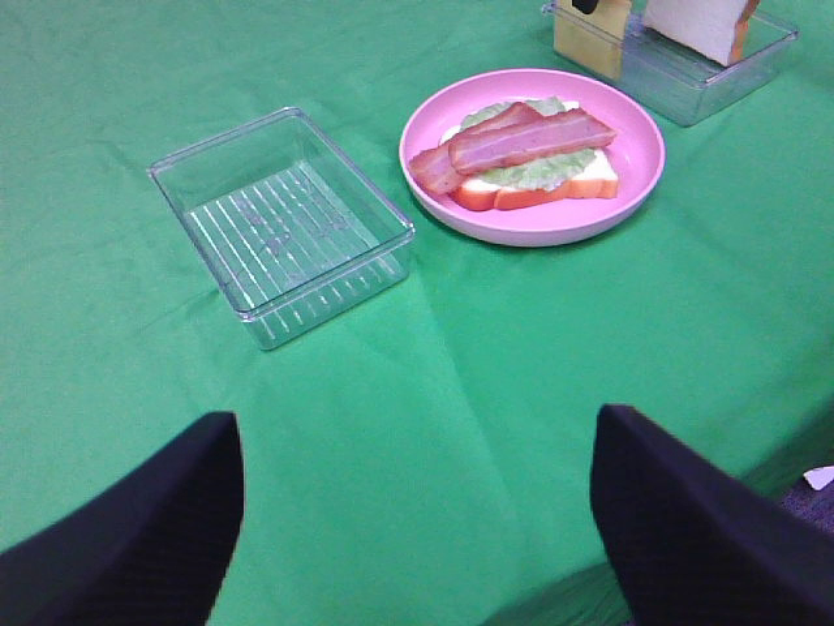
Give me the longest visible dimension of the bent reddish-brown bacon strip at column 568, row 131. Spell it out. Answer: Five inches
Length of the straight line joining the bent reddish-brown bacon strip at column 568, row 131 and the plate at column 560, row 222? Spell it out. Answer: Three inches
